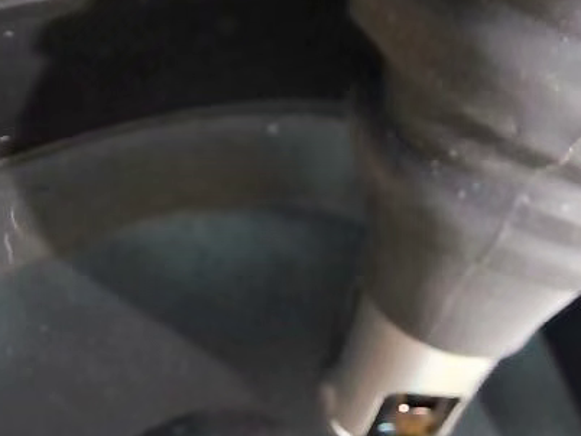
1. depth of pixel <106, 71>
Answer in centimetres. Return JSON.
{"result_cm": 8.8}
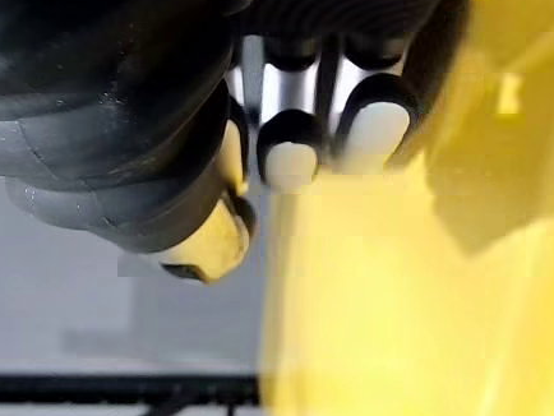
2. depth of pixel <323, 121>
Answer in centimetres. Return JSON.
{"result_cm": 10.8}
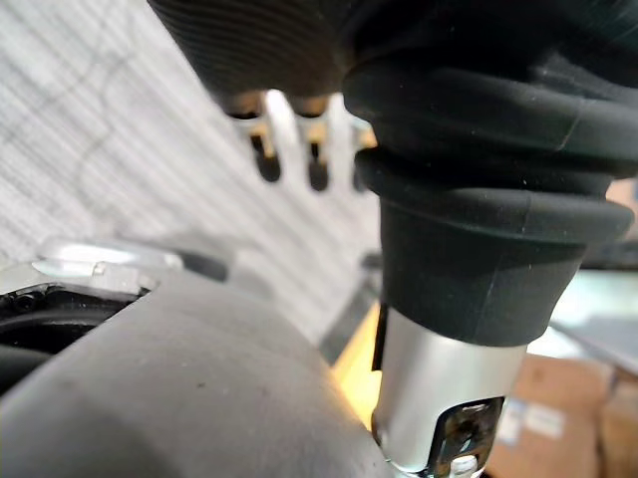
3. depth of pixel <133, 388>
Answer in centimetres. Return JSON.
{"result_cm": 9.6}
